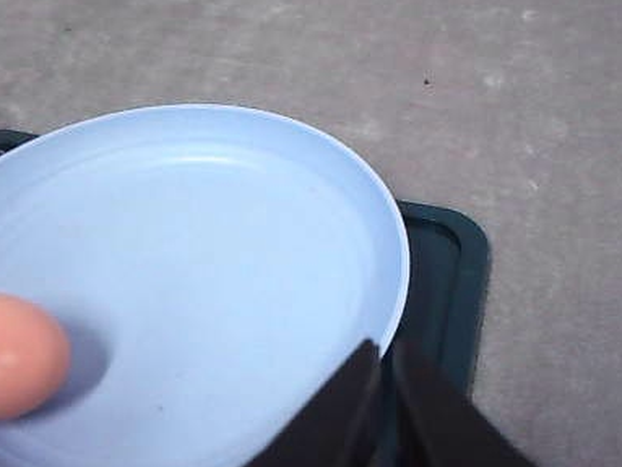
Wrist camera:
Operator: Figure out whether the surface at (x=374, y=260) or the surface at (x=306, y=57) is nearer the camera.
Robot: The surface at (x=374, y=260)
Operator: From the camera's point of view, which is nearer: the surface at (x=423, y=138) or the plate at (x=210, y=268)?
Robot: The plate at (x=210, y=268)
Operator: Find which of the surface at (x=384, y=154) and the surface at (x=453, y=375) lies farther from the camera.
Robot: The surface at (x=384, y=154)
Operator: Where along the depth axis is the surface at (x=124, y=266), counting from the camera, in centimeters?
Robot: 31.9 centimetres
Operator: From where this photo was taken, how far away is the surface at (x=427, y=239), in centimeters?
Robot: 33.0 centimetres
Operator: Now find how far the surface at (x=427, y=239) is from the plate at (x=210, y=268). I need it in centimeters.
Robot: 9.7 centimetres
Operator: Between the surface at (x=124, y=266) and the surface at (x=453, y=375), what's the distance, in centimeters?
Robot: 14.3 centimetres
